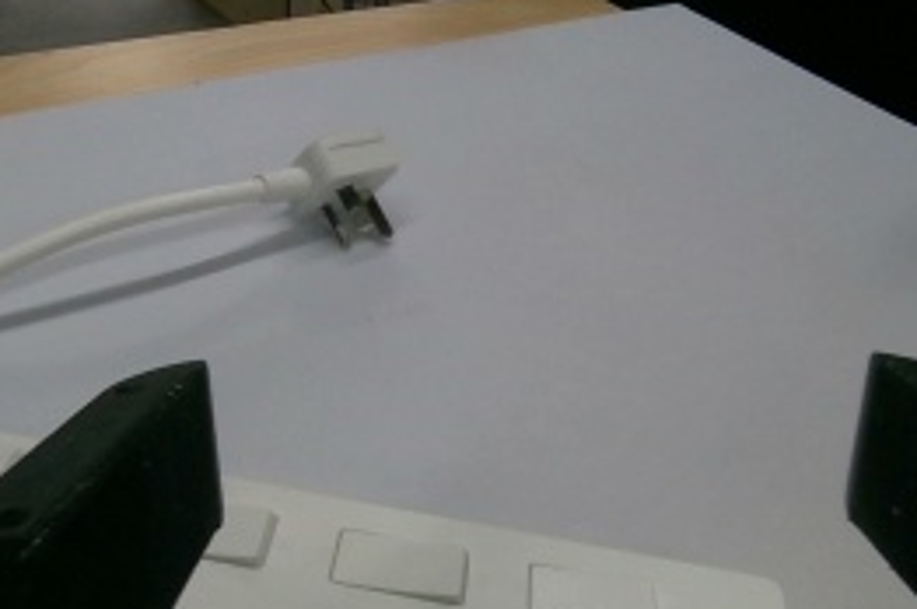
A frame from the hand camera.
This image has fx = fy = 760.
Estimate the camera's range to the plug. Tell me briefly.
Answer:
I'd estimate 26.9 centimetres.
Report the point-to-point distance between the switch at (390,565) and the plug at (348,162). Tell me briefly.
Answer:
Approximately 15.4 centimetres.
how wide would u say the switch at (390,565) is
Tell me briefly.
Answer:
1.2 centimetres wide.
What length does the switch at (390,565) have? Tell me briefly.
Answer:
I'd guess 2.8 centimetres.
Tell me the distance from the camera to the switch at (390,565). Tell me briefly.
Answer:
Close to 16.8 centimetres.
